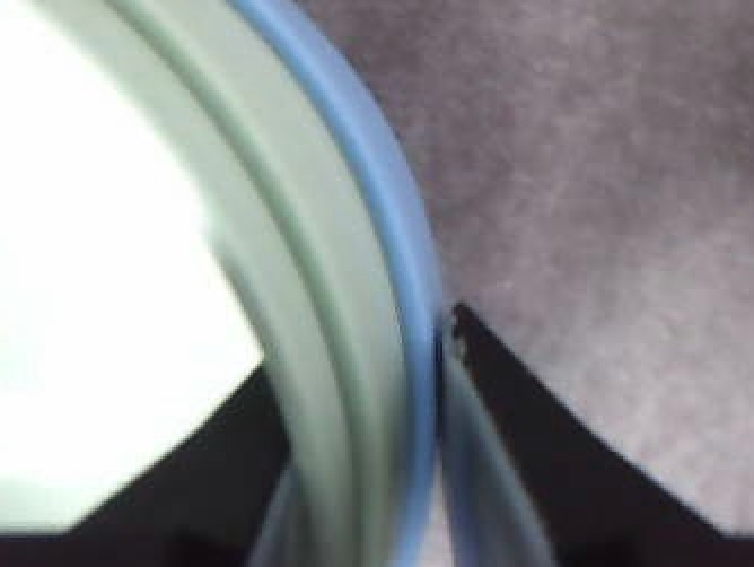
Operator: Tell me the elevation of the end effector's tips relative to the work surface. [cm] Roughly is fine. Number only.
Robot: 4
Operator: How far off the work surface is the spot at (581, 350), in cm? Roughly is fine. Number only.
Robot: 0
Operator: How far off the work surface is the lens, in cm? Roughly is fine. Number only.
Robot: 17
